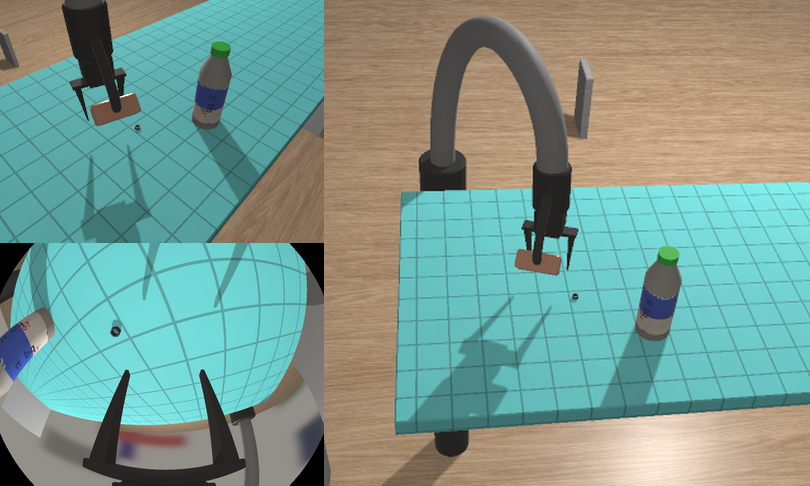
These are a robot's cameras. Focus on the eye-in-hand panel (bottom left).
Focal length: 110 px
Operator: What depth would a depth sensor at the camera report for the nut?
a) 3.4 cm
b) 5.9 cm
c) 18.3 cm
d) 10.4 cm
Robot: d)
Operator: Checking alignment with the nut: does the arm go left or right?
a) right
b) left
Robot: b)
